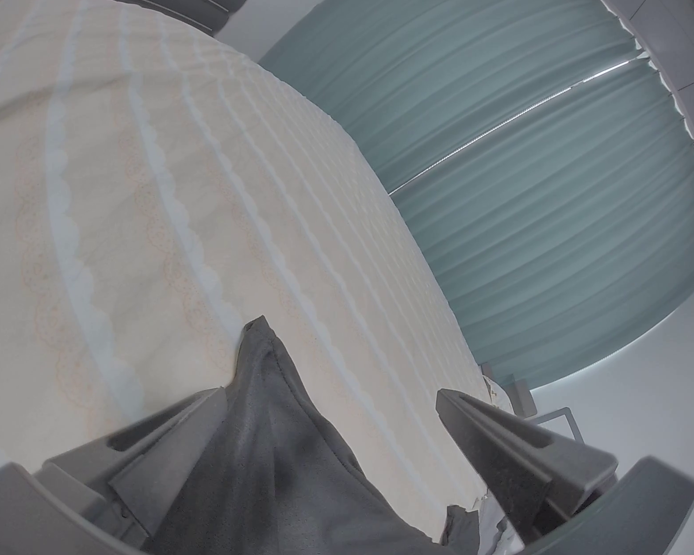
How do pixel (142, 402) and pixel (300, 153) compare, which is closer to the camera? Pixel (142, 402)
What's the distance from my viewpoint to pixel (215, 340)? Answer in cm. Around 12.5 cm
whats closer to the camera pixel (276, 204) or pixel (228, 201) Pixel (228, 201)
